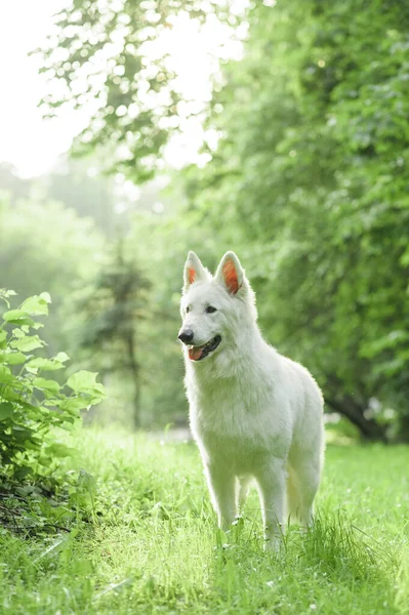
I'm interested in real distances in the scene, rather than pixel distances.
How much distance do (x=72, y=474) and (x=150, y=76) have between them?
25.5 ft

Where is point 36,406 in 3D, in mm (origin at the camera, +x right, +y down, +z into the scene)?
(-1288, 758, 5727)

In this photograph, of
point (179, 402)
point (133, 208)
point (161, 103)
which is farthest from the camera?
point (133, 208)

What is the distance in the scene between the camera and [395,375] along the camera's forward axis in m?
21.0

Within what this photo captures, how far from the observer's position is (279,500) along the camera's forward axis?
5340 mm

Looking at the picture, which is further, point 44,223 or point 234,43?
point 44,223

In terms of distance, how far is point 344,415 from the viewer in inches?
1004

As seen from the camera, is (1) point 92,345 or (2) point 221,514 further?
(1) point 92,345

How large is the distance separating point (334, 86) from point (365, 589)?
11.8 m

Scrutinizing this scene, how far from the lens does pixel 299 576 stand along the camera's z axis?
4.46 meters

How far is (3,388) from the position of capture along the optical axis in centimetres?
549

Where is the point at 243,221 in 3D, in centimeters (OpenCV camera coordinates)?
(101, -221, 1933)

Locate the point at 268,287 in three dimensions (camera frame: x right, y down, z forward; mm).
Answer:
(1530, -481, 17984)

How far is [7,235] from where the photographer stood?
42031 millimetres

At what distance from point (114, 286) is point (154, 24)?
41.8ft

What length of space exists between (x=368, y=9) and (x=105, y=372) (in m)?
15.5

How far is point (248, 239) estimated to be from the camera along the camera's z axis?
63.5 ft

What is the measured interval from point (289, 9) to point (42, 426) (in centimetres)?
1107

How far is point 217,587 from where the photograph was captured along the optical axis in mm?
4238

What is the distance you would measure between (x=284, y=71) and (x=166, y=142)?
14.4 feet

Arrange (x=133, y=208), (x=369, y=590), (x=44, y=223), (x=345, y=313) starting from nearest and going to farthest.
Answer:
(x=369, y=590), (x=345, y=313), (x=44, y=223), (x=133, y=208)

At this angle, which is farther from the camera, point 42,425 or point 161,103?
point 161,103

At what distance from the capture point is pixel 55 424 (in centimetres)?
567
